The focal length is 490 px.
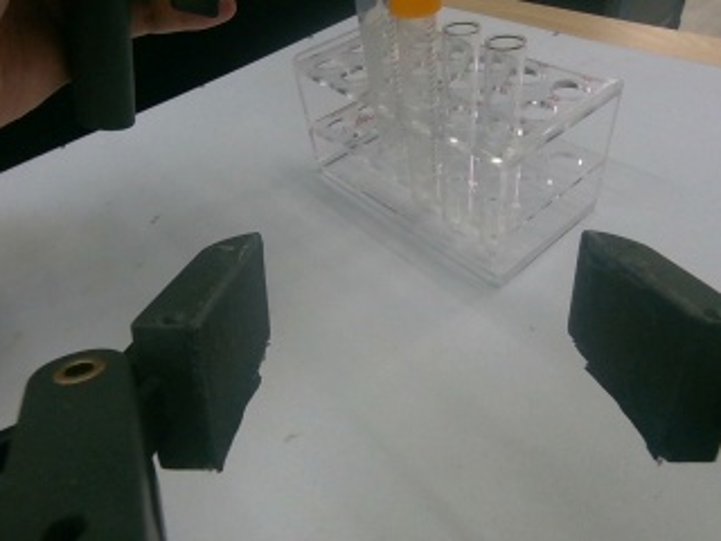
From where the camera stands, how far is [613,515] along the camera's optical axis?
158 millimetres

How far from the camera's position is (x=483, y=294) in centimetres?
23.2

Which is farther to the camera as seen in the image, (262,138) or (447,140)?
(262,138)

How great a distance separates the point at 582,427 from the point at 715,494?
4.5 centimetres

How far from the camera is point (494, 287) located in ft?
0.768

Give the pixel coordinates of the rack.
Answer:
[539,170]

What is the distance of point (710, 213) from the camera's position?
0.246 meters

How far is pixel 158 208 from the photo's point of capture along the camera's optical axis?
0.320m

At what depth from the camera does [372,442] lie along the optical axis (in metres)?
0.190

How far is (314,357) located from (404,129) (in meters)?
0.114

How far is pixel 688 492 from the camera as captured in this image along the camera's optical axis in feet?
0.522

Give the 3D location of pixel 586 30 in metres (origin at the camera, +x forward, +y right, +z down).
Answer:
(0.462, 0.220, -0.233)

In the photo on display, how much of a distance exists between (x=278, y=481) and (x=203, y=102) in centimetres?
34.0

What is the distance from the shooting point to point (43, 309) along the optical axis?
269mm

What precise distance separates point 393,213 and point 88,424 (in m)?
0.237

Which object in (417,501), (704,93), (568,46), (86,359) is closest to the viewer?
(86,359)

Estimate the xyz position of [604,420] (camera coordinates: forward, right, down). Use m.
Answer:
(0.180, 0.093, 0.057)

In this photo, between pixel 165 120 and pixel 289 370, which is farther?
pixel 165 120
